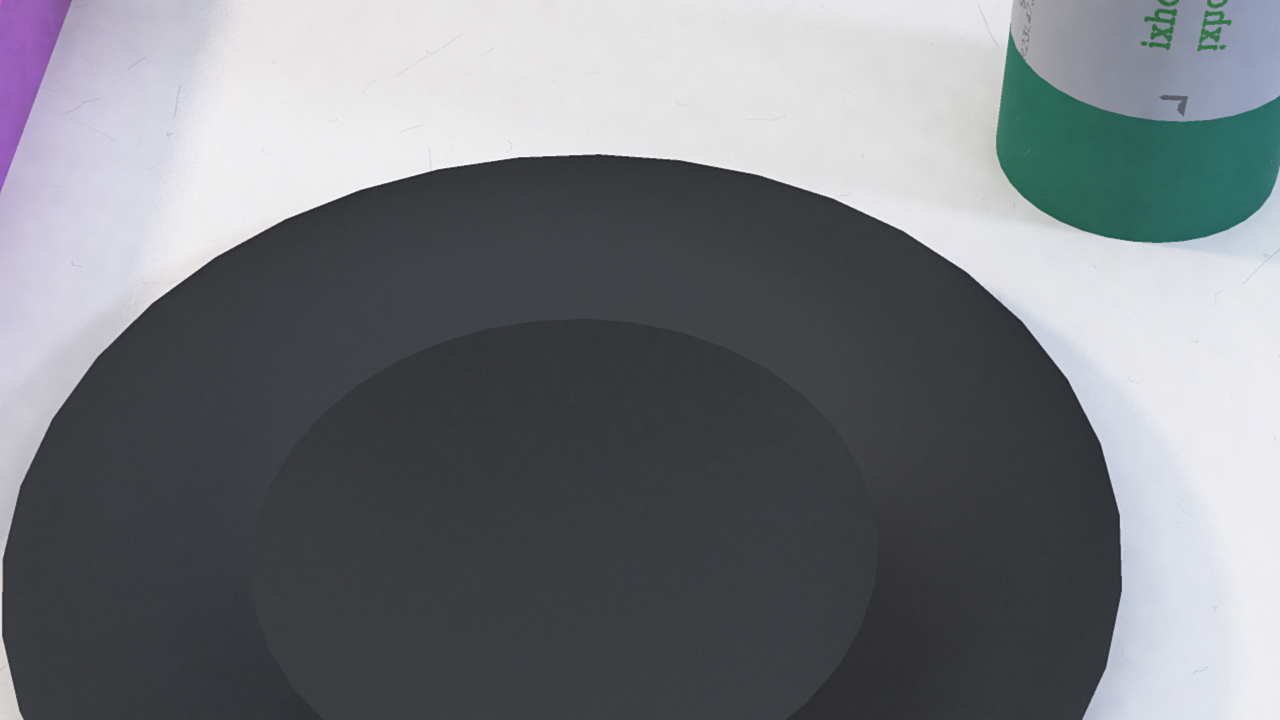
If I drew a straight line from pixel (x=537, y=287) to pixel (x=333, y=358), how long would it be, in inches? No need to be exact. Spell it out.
Two inches
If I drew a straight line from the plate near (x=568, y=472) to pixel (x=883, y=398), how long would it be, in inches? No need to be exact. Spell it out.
Three inches
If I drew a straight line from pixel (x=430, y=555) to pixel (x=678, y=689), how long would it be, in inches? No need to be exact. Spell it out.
Three inches
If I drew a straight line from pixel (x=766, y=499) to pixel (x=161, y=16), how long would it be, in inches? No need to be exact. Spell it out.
Ten inches
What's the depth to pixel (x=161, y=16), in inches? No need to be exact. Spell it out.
Twenty-five inches
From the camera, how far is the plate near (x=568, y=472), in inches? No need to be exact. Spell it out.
Nineteen inches
